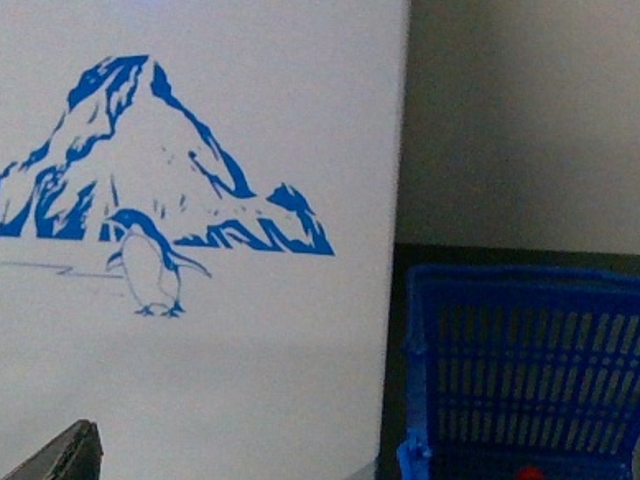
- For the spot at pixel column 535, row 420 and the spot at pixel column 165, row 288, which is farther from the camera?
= spot at pixel column 535, row 420
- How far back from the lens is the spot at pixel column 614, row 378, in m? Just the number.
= 0.764
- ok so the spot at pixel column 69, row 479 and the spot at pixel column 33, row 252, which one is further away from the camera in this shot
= spot at pixel column 33, row 252
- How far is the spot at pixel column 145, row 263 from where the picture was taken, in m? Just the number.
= 0.475
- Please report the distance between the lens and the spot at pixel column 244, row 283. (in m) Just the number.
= 0.474
